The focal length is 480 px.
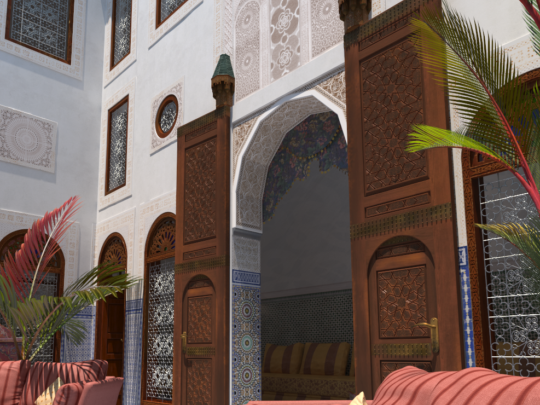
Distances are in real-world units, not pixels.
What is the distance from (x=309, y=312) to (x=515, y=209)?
3941 millimetres

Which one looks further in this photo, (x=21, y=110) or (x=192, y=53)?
(x=21, y=110)

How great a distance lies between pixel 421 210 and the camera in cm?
233

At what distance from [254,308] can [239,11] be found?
2.25 meters

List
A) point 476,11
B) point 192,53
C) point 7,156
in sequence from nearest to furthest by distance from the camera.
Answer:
point 476,11 → point 192,53 → point 7,156

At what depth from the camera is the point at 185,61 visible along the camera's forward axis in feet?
14.4

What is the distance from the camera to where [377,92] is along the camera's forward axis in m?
2.70

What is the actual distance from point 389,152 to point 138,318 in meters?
2.75

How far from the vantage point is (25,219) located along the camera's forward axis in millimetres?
4686

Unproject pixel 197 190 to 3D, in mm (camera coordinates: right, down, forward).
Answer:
(-552, -89, 3731)

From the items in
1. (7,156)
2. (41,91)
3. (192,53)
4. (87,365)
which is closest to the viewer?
(87,365)

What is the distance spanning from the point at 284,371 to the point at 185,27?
3.77m

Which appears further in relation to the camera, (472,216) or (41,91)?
(41,91)

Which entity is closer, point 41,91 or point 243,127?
point 243,127

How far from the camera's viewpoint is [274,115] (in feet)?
11.3

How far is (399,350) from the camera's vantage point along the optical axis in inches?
88.6

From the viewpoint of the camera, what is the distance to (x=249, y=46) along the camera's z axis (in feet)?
12.3

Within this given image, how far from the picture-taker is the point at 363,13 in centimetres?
291

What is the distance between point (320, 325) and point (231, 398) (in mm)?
2650

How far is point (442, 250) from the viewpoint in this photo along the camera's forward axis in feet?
7.23

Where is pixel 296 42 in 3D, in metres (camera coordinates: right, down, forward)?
(0.17, -1.03, 3.36)

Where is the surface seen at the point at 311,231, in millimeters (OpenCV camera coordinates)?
(522, 362, 6037)

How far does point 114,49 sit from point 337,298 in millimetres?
3746
